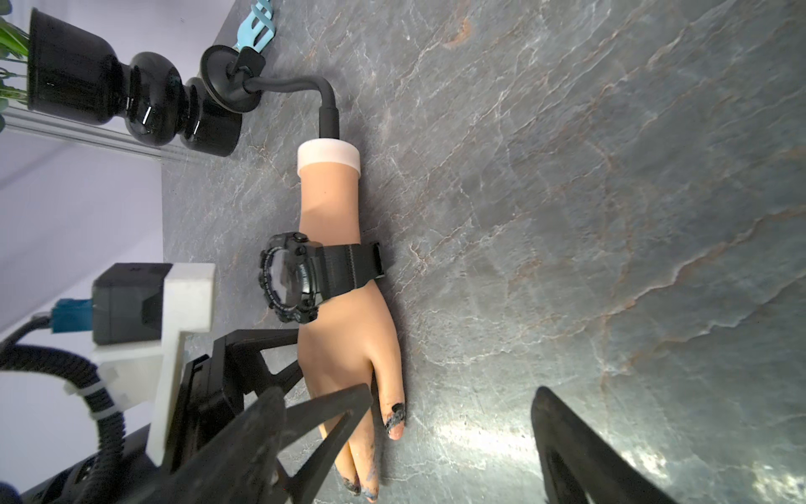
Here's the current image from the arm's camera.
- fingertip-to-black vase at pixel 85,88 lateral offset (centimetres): left 34
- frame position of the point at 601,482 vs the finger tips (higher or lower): lower
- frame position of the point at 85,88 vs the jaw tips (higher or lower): higher
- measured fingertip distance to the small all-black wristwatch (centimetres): 10
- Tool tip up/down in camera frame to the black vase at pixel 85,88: up
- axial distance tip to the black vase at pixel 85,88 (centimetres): 27
